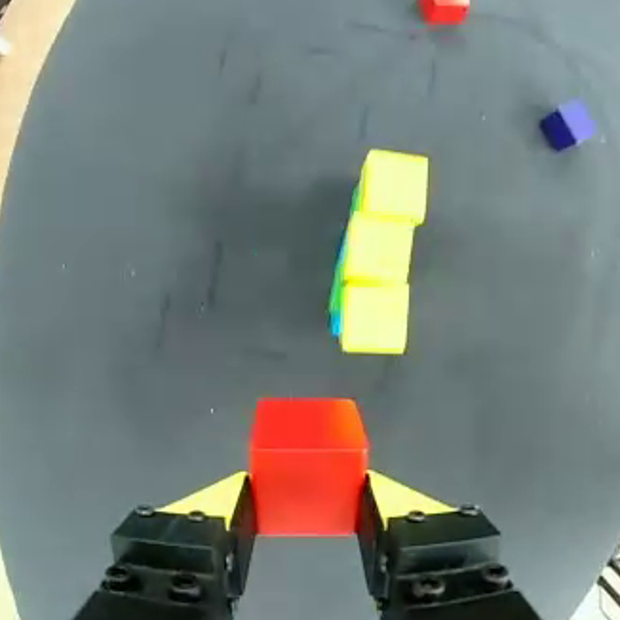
[request] Is the yellow cube at (373, 309)'s width bigger than 20 millimeters?
A) Yes
B) No
[reply] A
[request] Is the red cube at (307, 442)'s width bigger than 59 millimeters?
A) Yes
B) No
[reply] B
[request] camera to the purple cube at (567, 126) distance pls
A) 229 millimeters
B) 483 millimeters
[reply] A
